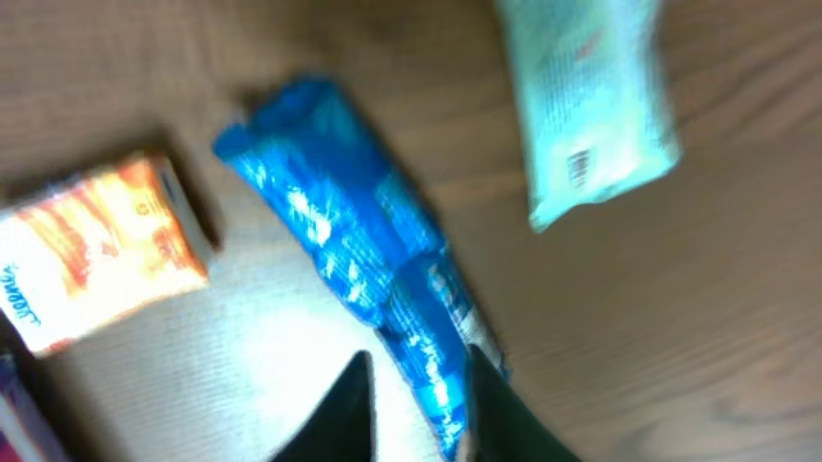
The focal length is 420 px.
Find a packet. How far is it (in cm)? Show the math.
Location: (107, 249)
Endpoints: (65, 184), (122, 316)
Span in the image = √((122 − 65)² + (316 − 184)²) = 144 px
Actual span ≈ 5.6 cm
Depth = focal length × actual span ÷ span in the image = 420 × 5.6 ÷ 144 = 16.3 cm
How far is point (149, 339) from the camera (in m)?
0.201
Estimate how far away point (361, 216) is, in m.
0.185
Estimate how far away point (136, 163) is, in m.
0.163
